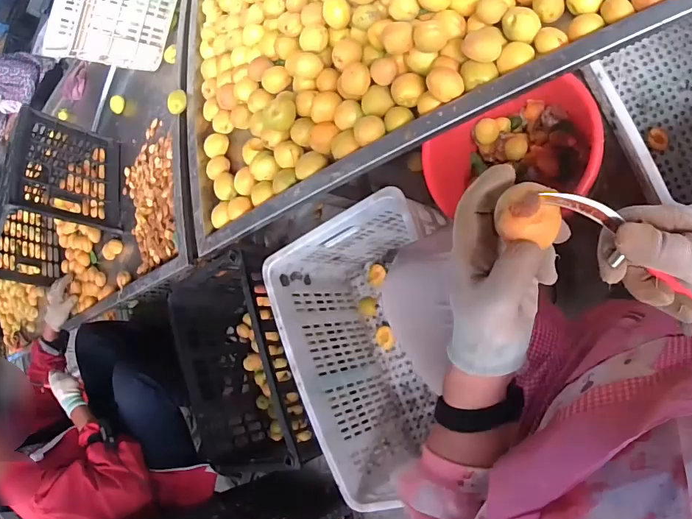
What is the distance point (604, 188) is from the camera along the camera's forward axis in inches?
29.84

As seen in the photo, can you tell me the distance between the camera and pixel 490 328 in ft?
0.915

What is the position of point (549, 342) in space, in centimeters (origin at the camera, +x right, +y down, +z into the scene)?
(22.1, 10.1, 46.7)

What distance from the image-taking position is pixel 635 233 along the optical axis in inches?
8.93

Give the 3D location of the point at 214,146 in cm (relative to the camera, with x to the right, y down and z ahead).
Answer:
(-24.8, -19.2, 78.7)

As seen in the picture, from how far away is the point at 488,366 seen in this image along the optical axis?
0.300 m

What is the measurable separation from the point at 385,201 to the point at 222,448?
75.6 cm

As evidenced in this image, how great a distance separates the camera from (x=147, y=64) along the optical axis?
97.0 cm

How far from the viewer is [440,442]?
0.336 m

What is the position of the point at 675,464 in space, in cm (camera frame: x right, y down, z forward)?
(17.9, 13.6, 19.8)

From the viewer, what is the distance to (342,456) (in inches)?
31.96

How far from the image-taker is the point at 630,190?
2.420ft

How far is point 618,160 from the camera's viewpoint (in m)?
0.751
